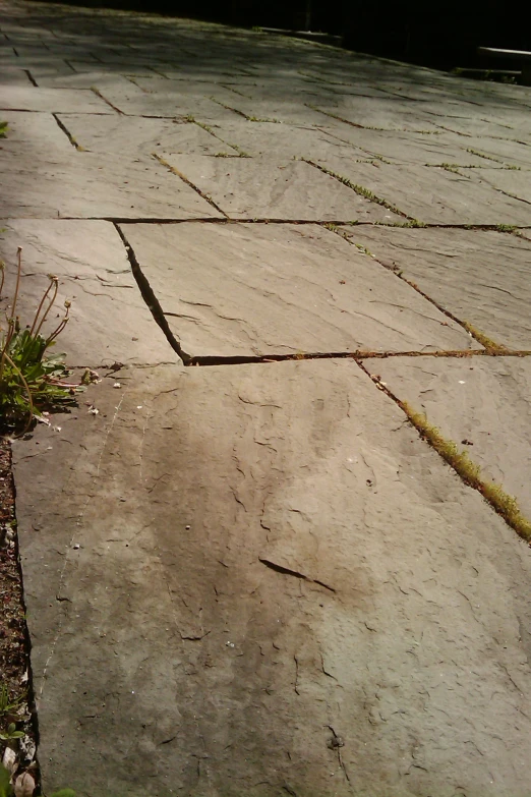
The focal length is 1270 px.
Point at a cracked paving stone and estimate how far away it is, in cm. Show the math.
Location: (283, 291)
Edges: (136, 258), (475, 343)
Span in pixels = √((475 − 136)² + (343 − 258)²) = 349 px
True span ≈ 50.0 cm
Distance from the camera = focal length × true span ÷ span in pixels = 1270 × 50.0 ÷ 349 = 181.9 cm
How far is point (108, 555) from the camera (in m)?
1.287
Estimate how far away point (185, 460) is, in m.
1.422
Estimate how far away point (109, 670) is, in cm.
118.7
